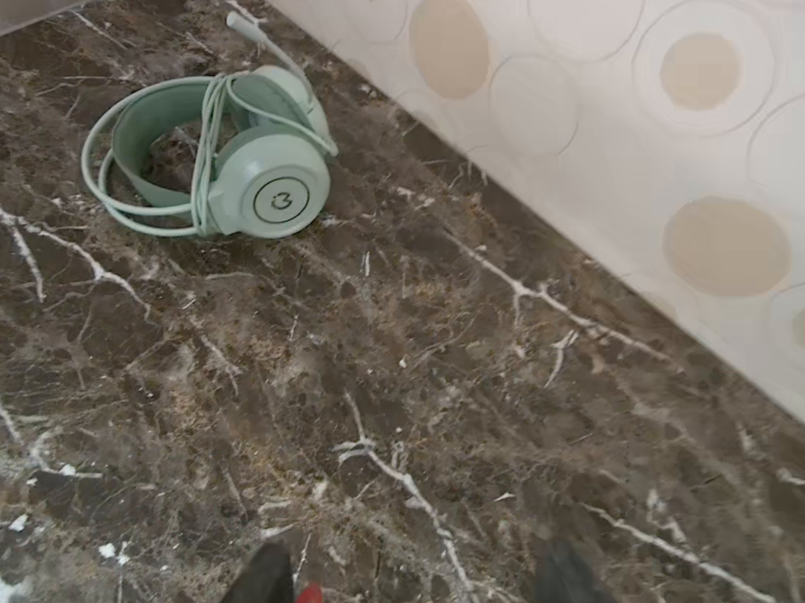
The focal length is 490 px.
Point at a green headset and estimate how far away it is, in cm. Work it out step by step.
Pixel: (259, 191)
Endpoints: (131, 227), (310, 86)
Size in pixels = √((310 − 131)² + (227 − 86)²) = 228 px
Real size ≈ 21.2 cm
Depth = focal length × real size ÷ size in pixels = 490 × 21.2 ÷ 228 = 45.6 cm
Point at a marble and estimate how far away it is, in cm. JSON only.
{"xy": [34, 408], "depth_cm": 37.6}
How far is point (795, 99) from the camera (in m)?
0.359
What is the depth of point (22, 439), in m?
0.365
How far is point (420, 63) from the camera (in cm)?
56.5
